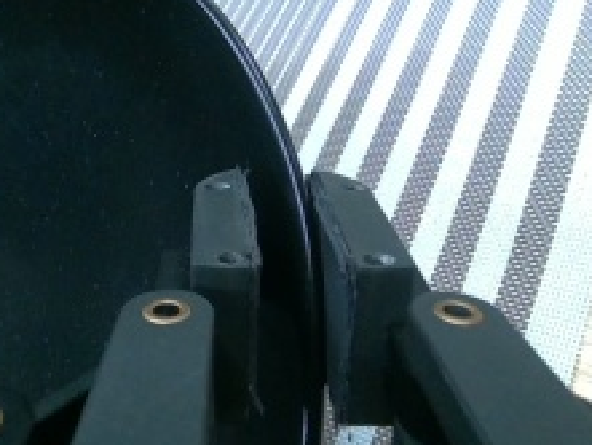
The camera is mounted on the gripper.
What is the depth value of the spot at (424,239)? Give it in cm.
~22.0 cm

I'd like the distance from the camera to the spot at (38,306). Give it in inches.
~6.5 in

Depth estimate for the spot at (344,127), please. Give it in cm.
~26.8 cm

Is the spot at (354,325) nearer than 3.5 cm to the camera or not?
Nope

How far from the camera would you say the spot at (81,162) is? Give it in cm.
~16.4 cm

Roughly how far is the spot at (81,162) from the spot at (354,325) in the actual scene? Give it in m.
~0.117 m

